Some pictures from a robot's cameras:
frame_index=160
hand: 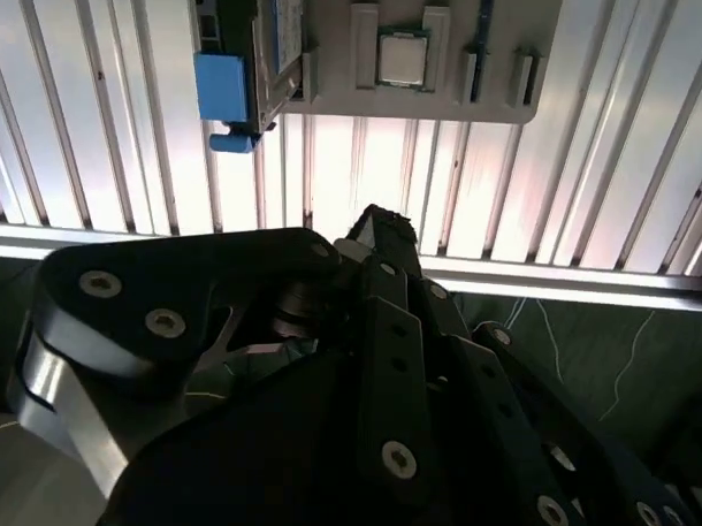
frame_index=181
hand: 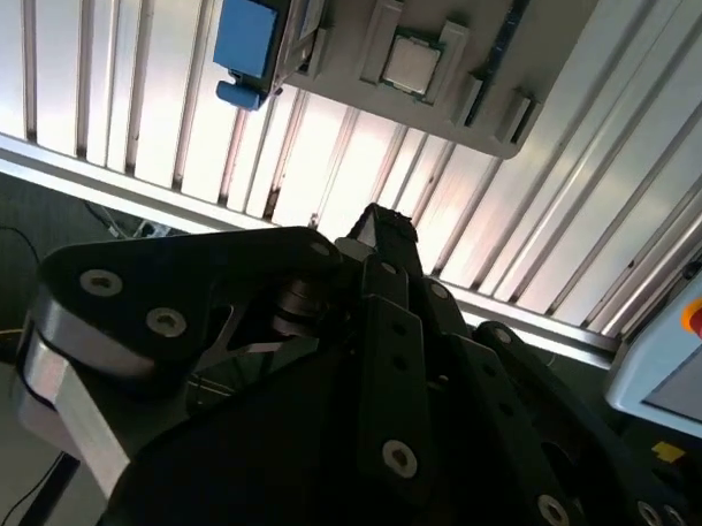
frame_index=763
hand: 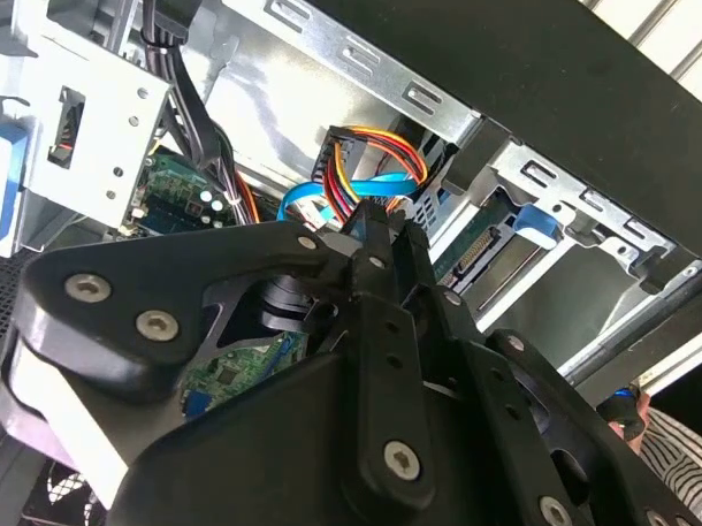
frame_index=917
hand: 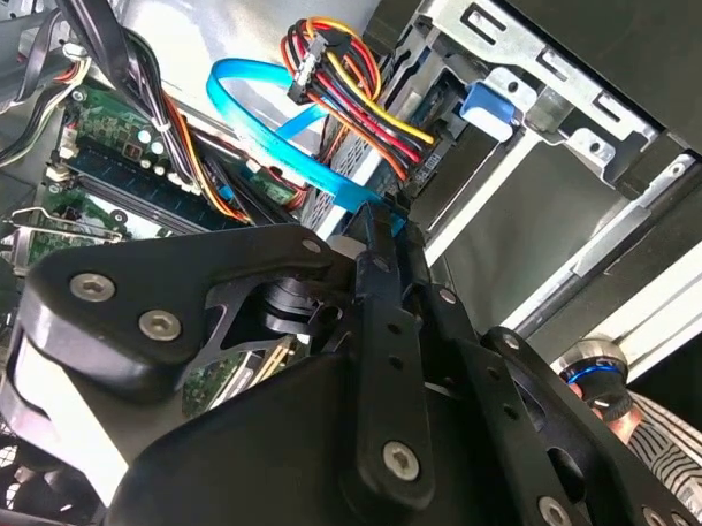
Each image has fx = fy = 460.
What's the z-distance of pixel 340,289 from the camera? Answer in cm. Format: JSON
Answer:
{"answer_cm": 11.3}
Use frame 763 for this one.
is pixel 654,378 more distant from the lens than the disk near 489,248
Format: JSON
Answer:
{"answer": true}
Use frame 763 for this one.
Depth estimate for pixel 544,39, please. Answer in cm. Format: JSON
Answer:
{"answer_cm": 11.9}
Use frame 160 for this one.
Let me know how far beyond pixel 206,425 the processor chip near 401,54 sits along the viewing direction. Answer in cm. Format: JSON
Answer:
{"answer_cm": 24.5}
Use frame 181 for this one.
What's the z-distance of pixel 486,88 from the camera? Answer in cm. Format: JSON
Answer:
{"answer_cm": 30.4}
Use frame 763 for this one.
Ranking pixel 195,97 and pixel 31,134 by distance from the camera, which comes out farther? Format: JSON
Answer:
{"answer": "pixel 195,97"}
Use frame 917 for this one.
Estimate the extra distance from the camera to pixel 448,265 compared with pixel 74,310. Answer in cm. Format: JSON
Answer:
{"answer_cm": 22.6}
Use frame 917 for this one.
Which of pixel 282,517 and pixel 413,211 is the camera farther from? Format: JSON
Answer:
{"answer": "pixel 413,211"}
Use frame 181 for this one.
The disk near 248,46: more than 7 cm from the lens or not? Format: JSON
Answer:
{"answer": true}
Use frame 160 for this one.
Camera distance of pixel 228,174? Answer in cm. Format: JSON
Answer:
{"answer_cm": 38.0}
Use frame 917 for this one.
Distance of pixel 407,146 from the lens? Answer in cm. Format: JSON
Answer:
{"answer_cm": 14.9}
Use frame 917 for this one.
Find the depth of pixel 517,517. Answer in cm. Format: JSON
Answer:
{"answer_cm": 6.4}
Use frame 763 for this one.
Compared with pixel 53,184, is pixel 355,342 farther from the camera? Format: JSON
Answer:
{"answer": false}
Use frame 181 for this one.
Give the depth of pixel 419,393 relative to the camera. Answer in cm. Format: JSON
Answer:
{"answer_cm": 8.0}
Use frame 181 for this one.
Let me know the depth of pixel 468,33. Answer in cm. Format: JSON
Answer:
{"answer_cm": 29.9}
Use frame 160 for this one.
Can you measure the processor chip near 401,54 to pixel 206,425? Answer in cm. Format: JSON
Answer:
{"answer_cm": 30.0}
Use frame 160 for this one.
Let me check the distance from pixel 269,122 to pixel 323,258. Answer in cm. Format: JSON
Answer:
{"answer_cm": 12.9}
